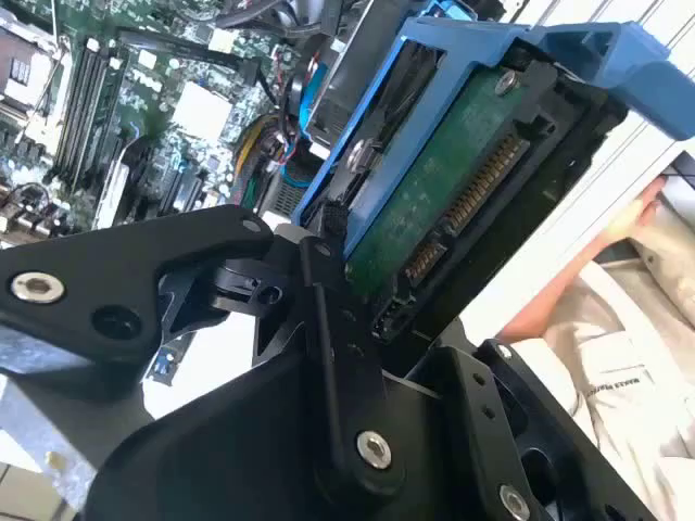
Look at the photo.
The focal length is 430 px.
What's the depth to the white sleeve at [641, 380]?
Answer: Roughly 57.7cm from the viewpoint.
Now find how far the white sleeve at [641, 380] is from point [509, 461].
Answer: roughly 63.7cm
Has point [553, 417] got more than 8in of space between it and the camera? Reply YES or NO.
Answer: NO
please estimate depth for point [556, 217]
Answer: 49.0cm.
